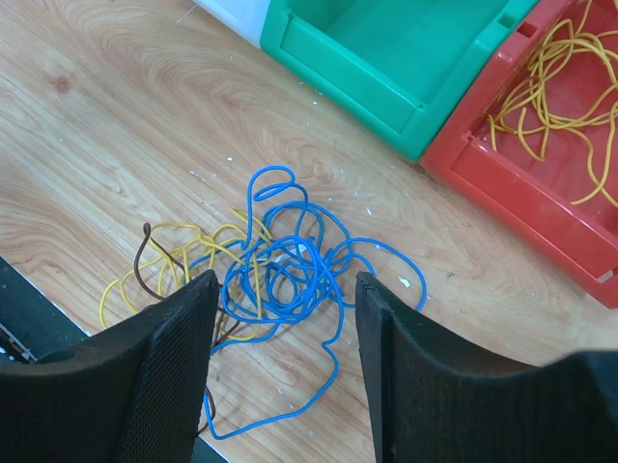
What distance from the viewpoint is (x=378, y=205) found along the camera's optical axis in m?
0.25

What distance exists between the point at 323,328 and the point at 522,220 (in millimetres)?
119

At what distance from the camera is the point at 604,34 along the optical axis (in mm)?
257

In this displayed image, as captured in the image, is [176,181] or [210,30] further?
[210,30]

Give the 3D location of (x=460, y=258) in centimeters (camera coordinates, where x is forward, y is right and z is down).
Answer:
(23.9, 8.7, 1.5)

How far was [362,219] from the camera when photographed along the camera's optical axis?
25.0cm

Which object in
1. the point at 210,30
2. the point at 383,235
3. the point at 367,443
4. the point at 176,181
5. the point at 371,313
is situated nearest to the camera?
the point at 371,313

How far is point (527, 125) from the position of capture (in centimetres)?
24.9

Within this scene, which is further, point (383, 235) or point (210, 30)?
point (210, 30)

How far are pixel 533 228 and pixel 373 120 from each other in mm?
100

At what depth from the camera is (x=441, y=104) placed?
0.20m

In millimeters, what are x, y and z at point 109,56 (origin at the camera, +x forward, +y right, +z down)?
(298, -145, -128)

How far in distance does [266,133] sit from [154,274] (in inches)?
4.47

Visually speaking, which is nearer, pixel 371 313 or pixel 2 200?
pixel 371 313

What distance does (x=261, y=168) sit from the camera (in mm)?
262

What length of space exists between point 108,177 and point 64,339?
0.363 ft

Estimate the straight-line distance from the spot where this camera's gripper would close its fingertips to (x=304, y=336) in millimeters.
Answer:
97

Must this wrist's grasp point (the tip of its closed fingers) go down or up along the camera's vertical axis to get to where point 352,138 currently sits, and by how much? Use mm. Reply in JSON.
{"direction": "up", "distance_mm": 78}

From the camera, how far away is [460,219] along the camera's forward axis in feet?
0.80

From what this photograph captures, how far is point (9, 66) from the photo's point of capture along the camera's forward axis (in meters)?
0.30

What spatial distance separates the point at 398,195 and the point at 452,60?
0.322 ft

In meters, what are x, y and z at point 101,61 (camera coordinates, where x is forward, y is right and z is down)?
(0.298, -0.151, -0.124)

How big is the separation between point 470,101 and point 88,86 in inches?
10.14

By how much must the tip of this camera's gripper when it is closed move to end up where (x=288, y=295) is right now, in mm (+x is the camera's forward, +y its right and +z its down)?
(94, -5, 19)

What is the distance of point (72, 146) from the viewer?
28.3 cm

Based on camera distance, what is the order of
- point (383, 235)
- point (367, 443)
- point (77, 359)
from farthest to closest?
point (383, 235), point (367, 443), point (77, 359)

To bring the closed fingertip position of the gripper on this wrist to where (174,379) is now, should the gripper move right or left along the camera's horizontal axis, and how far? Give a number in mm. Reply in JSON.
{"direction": "left", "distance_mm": 25}
